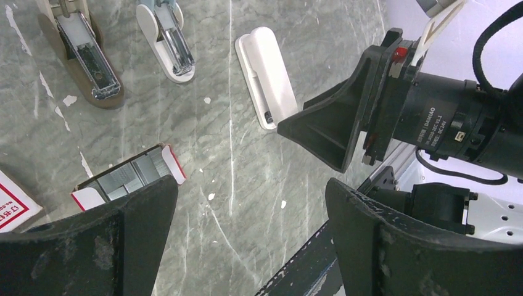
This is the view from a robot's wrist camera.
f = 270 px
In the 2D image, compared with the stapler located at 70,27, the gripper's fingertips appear lower.
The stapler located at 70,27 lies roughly 0.150 m from the fingertips.
